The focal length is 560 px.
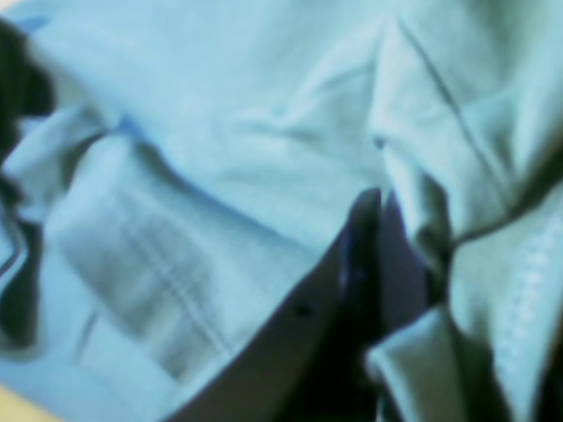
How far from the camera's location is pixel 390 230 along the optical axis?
10.3 cm

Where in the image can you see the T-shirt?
[258,38]

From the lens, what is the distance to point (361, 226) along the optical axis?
10.6cm

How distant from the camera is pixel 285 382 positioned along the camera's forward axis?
0.072 m

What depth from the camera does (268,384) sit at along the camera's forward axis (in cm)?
7.2

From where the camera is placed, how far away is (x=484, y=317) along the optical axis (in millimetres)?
88

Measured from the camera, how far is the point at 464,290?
93 mm

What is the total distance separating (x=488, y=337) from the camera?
8.6 centimetres

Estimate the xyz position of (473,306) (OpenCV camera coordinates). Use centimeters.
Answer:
(3.2, 1.6, 9.0)

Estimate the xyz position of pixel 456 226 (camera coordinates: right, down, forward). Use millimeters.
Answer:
(33, 3, 102)

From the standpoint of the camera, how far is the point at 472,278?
0.306ft
